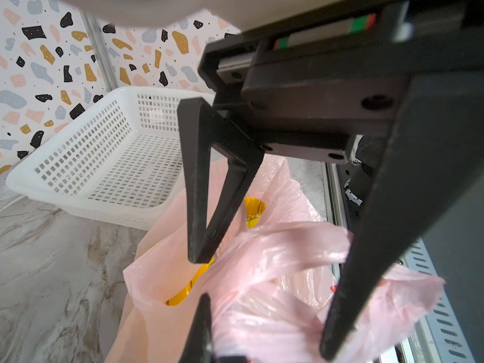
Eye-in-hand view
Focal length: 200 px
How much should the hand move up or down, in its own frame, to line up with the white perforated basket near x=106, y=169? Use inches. Move 3.2 in down.
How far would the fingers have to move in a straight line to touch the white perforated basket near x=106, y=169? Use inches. Around 17.4 in, I'd say.
